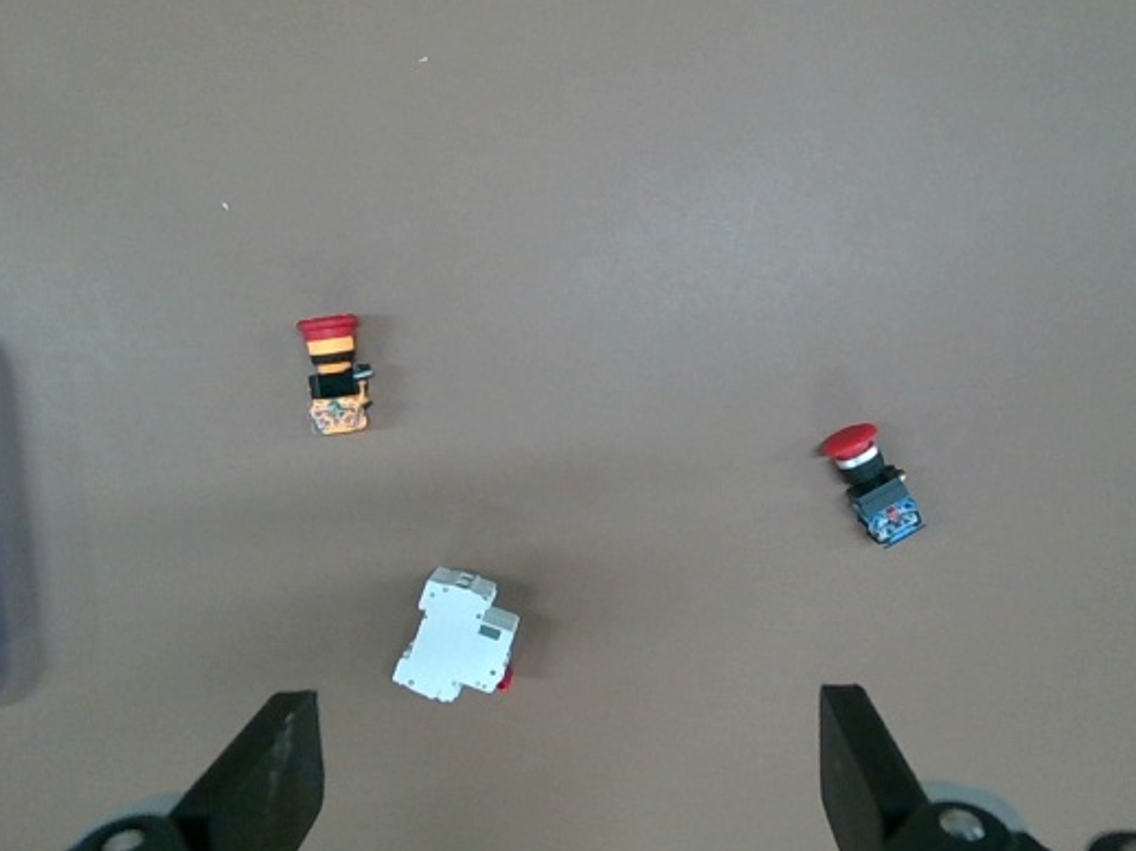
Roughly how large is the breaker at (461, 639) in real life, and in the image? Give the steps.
Real size ~ 8.3 cm
Edge pixels: (440, 700), (484, 578)
Size in pixels = sqrt((484 - 440)**2 + (700 - 578)**2) = 130 px
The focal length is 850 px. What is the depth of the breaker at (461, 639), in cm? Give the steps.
Distance = focal length * real size / size in pixels = 850 * 8.3 / 130 = 54.3 cm
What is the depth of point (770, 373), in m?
0.580
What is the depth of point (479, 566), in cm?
58.9
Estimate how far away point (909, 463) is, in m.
0.585
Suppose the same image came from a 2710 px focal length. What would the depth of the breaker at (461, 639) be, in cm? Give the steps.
Distance = focal length * real size / size in pixels = 2710 * 8.3 / 130 = 173.0 cm
